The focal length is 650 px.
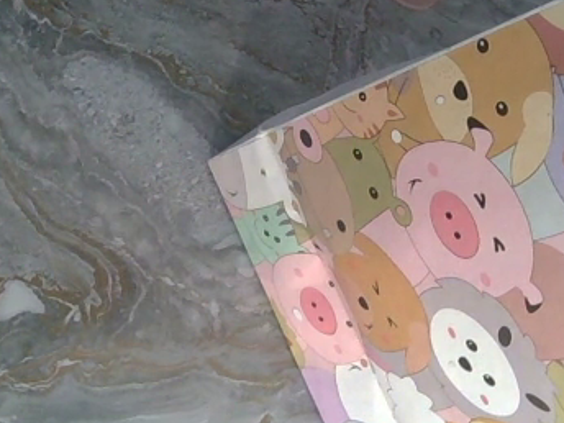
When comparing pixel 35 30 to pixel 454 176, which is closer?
pixel 454 176

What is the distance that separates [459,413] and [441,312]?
0.172ft

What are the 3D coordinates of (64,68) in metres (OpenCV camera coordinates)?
(-0.112, -0.074, 0.327)

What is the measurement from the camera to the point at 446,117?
23.3cm

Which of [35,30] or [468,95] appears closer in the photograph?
[468,95]

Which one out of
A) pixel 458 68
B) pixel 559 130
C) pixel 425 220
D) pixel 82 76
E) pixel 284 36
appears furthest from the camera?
pixel 284 36

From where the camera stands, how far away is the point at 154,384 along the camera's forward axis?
12.94 inches

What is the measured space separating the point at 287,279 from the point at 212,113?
0.106 m

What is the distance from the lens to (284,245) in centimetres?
34.3

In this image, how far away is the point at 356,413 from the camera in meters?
0.358

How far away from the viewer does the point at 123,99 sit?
1.128 feet

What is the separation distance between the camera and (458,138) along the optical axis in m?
0.233

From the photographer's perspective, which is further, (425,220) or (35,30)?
(35,30)

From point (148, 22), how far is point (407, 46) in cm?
21.6

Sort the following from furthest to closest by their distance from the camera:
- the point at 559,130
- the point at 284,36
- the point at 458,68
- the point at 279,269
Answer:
the point at 284,36 → the point at 279,269 → the point at 458,68 → the point at 559,130

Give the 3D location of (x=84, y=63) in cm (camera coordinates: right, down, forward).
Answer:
(-10.4, -7.8, 33.4)

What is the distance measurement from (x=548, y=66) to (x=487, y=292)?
92 millimetres

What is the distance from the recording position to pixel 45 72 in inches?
12.62

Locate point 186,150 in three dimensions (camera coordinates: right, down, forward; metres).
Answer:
(-0.054, -0.035, 0.362)

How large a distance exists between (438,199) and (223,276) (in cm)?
15.1

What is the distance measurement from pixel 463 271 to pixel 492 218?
29 mm

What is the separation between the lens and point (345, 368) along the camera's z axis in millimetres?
353

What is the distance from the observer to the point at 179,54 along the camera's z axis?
0.369 metres
